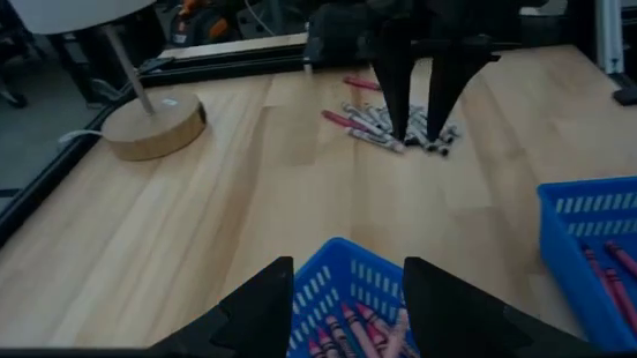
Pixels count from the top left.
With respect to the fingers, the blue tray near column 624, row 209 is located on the right.
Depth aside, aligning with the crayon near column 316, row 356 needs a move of one centimetre to the left and thirteen centimetres down.
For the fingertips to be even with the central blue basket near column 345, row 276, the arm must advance fifteen centimetres.
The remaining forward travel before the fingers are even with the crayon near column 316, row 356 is eleven centimetres.
